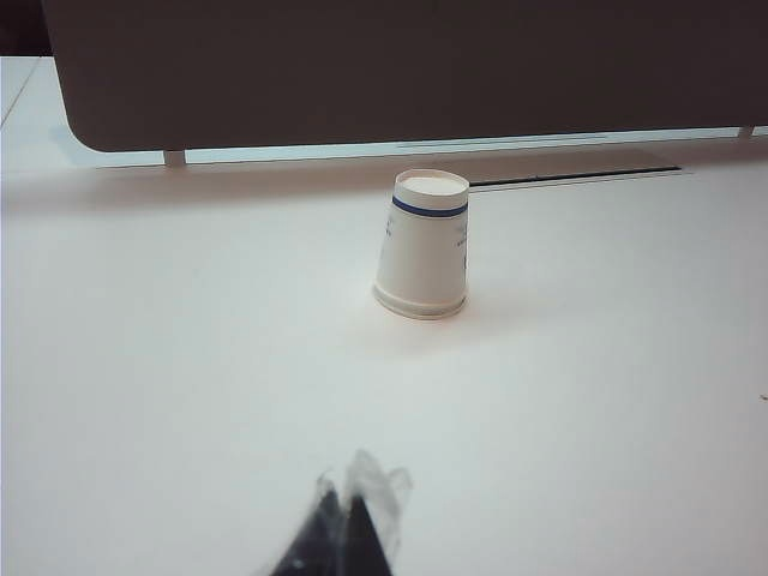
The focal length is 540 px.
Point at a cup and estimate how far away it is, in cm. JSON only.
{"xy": [420, 285], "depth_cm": 40.4}
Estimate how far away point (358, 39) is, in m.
0.641
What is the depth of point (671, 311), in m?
0.450
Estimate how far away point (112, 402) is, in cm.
31.2
